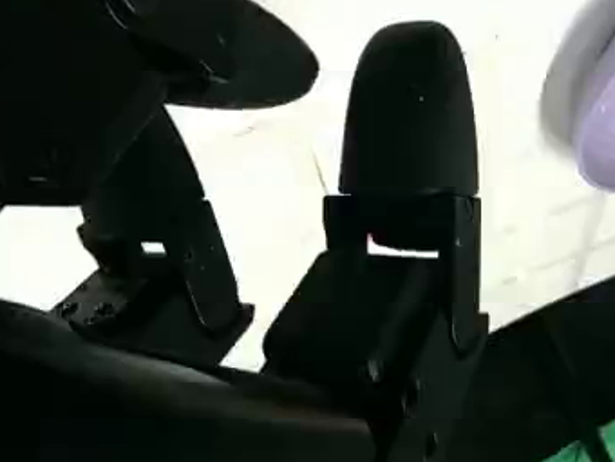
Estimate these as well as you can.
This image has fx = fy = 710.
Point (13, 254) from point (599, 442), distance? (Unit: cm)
Roughly 69.8 centimeters.
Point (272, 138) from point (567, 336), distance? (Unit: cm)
Roughly 68.0 centimeters.
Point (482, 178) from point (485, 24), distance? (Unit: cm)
Roughly 11.8 centimeters.
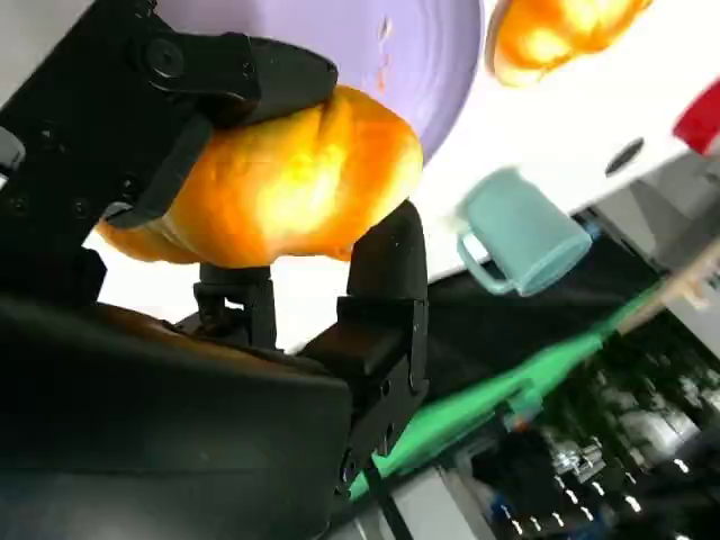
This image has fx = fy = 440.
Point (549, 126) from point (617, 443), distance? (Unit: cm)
Roughly 381.1 centimeters.
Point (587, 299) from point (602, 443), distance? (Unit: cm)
Roughly 327.9 centimeters.
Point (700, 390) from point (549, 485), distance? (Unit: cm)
Roughly 125.8 centimeters.
